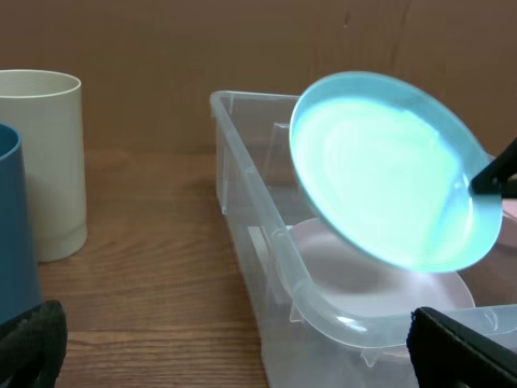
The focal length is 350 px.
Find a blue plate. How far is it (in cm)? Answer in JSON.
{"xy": [385, 174], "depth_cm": 29.9}
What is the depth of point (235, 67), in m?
0.56
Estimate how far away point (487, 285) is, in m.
0.37
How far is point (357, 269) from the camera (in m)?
0.35
